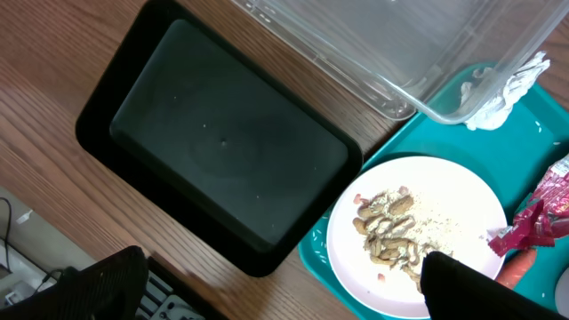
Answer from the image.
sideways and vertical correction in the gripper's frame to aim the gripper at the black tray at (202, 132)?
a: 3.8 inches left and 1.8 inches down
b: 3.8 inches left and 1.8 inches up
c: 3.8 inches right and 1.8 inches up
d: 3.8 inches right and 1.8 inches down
a: 3.8 inches left and 1.8 inches down

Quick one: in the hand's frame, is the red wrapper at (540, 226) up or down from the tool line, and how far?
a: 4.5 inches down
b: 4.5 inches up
a: 4.5 inches down

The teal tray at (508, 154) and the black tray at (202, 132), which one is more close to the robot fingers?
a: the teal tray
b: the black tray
b: the black tray

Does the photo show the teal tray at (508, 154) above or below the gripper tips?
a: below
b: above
b: above

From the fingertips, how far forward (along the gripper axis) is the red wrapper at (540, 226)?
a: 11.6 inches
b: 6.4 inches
b: 6.4 inches

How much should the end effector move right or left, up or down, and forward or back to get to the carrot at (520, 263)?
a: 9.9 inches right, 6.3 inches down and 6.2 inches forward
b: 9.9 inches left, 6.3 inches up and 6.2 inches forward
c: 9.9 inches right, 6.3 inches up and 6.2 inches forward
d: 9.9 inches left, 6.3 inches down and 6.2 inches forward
a: 9.9 inches right, 6.3 inches down and 6.2 inches forward

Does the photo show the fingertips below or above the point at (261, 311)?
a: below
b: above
b: above

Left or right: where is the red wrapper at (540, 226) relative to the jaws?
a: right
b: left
a: right

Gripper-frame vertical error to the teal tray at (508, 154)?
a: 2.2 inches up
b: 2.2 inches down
b: 2.2 inches down

